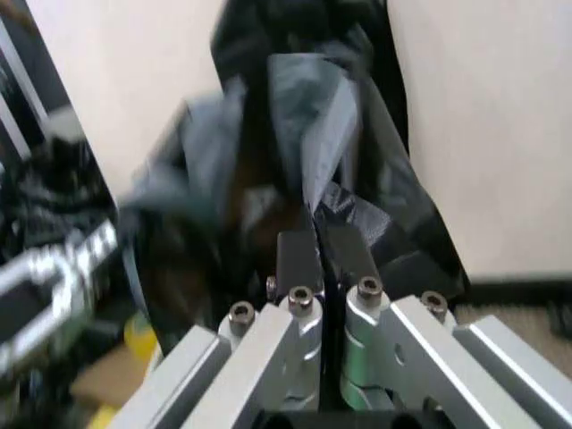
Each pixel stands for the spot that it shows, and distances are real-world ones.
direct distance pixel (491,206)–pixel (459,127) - 11.3 cm
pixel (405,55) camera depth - 42.7 cm
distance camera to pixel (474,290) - 51.4 cm
